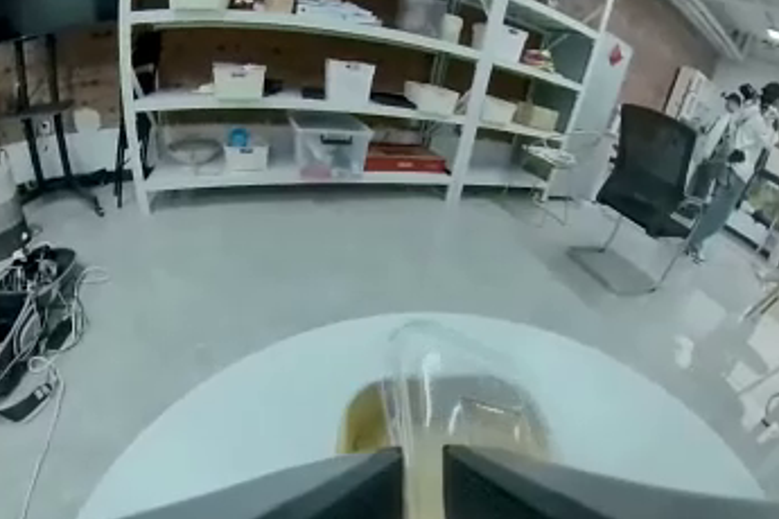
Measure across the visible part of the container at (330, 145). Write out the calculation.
Real span ≈ 39.1 cm
Opposite edges: (296, 144), (369, 144)
Span in pixels = 369 − 296 = 73 px
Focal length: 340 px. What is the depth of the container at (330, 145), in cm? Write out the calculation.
Distance from the camera = focal length × real span / span in pixels = 340 × 39.1 / 73 = 182.1 cm
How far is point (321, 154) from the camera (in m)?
1.762
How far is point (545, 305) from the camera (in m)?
1.570
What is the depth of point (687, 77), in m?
3.259
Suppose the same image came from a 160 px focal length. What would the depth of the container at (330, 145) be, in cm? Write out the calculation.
Distance from the camera = focal length × real span / span in pixels = 160 × 39.1 / 73 = 85.7 cm
